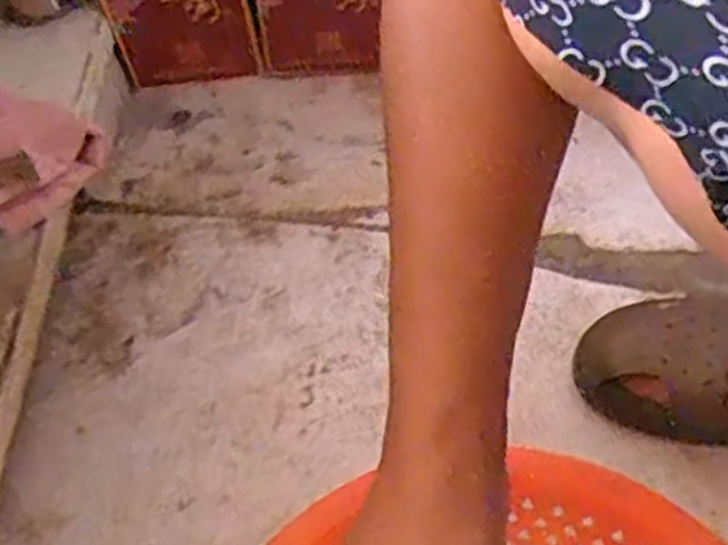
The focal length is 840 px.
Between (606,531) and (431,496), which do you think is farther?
(606,531)

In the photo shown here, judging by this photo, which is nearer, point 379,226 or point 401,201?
point 401,201

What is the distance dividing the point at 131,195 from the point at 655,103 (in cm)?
64.3

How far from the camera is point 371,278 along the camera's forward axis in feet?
2.303

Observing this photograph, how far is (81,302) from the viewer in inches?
28.46

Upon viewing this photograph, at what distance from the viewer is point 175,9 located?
811mm

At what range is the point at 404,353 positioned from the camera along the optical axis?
32.4cm

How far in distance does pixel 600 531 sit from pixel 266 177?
45.9 centimetres

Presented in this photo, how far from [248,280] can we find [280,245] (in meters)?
0.046

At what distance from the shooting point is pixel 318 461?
1.983 feet

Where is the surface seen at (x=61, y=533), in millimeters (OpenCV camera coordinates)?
(-200, 173, 599)

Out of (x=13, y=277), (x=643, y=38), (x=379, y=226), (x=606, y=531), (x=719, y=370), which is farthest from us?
(x=379, y=226)

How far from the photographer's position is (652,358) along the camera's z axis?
0.571m

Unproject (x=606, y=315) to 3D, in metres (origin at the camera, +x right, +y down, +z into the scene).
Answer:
(0.184, 0.033, 0.632)

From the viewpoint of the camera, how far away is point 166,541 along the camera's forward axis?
58.6 cm

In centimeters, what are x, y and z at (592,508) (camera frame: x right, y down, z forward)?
(12.2, 12.5, 45.6)

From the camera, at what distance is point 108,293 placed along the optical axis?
0.728m

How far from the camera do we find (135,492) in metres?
0.612

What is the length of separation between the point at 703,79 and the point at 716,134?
19 mm

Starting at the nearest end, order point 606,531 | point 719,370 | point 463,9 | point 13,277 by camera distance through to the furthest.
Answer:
1. point 463,9
2. point 606,531
3. point 719,370
4. point 13,277

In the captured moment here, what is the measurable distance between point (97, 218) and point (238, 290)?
16.8 centimetres

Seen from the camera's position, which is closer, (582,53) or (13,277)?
(582,53)

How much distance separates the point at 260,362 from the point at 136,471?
114mm
